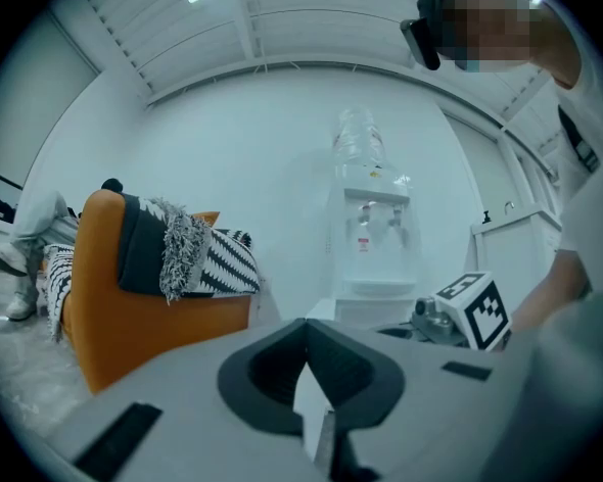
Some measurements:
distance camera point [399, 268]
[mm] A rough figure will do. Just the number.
446

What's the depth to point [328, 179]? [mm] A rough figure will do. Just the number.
856

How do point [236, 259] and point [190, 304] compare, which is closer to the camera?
point [190, 304]

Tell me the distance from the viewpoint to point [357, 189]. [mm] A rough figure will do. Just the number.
475

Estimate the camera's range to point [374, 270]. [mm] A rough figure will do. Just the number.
449

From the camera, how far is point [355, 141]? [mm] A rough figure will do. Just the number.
587

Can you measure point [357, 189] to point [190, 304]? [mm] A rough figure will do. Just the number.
576

